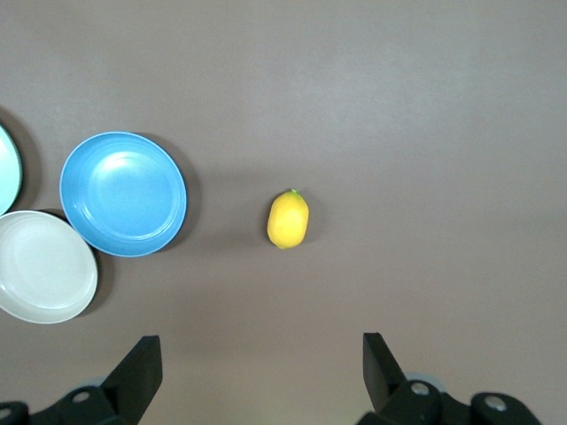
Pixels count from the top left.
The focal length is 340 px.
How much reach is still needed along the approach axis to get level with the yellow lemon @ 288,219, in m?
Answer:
Approx. 0.316 m.
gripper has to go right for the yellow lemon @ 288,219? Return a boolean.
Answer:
True
